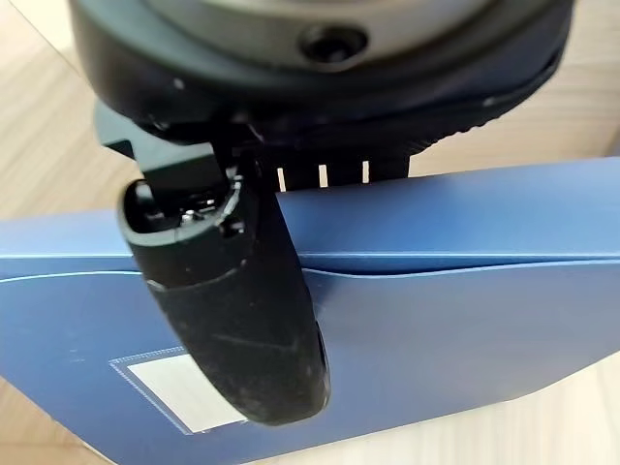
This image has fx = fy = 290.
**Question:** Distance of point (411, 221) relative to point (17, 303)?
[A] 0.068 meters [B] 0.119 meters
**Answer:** [B] 0.119 meters

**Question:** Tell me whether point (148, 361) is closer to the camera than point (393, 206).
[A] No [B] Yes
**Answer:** [A] No

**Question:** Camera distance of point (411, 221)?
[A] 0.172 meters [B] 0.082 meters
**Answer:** [B] 0.082 meters

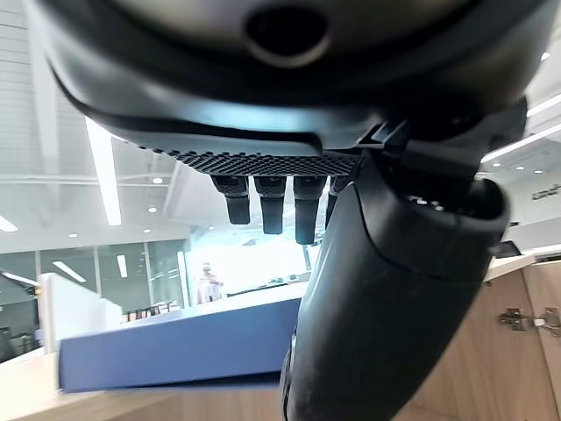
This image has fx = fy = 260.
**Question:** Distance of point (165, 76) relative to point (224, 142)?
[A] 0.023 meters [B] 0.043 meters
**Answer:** [A] 0.023 meters

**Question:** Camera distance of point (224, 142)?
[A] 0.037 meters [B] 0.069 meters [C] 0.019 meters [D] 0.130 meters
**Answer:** [B] 0.069 meters

